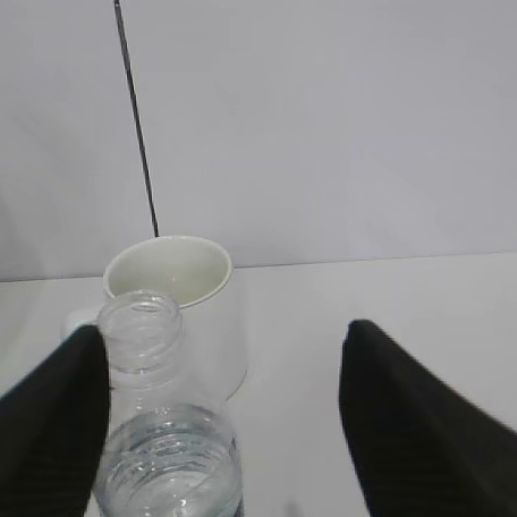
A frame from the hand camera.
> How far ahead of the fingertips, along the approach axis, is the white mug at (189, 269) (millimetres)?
The white mug at (189, 269): 244 millimetres.
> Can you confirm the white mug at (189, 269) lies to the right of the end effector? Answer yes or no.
no
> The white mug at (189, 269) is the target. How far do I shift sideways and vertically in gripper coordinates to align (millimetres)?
It's 21 millimetres to the left and 96 millimetres down.
